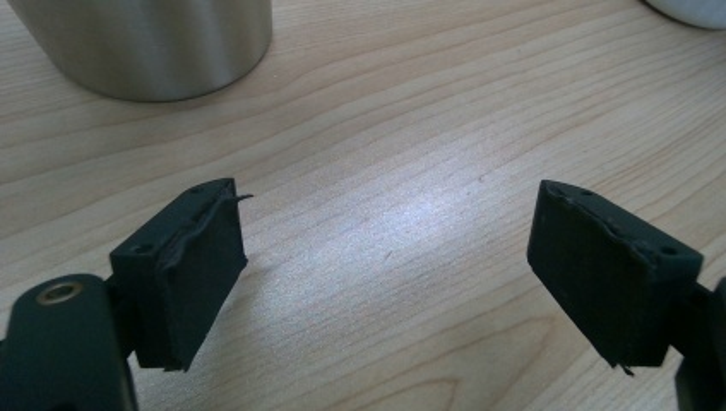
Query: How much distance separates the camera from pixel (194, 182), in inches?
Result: approx. 5.0 inches
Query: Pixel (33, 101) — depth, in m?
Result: approx. 0.133 metres
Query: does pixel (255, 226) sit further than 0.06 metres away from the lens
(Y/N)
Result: Y
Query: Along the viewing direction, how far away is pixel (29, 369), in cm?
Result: approx. 4.9 centimetres
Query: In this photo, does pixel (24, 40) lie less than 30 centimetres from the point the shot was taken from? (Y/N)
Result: Y
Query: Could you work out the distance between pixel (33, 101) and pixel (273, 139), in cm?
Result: approx. 8.6 centimetres
